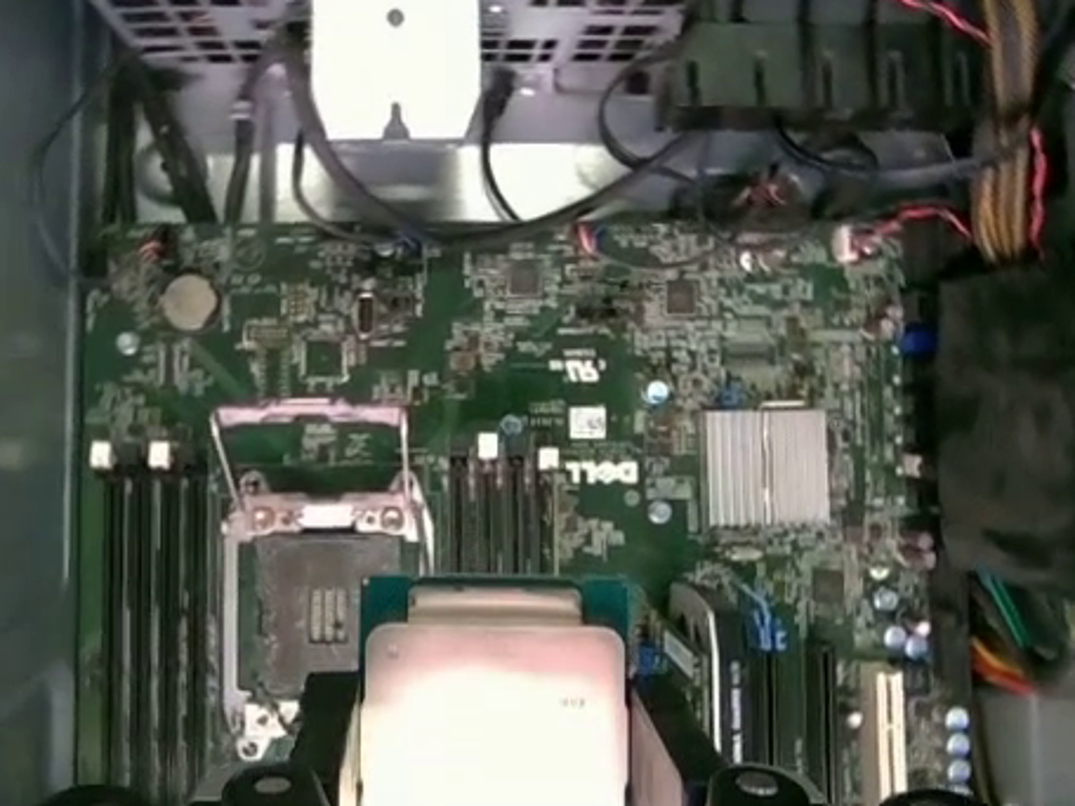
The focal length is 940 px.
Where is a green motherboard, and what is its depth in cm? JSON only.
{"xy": [557, 406], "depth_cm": 34.4}
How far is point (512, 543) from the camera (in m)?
0.34
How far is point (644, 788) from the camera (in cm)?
13.6
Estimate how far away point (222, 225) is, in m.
0.35
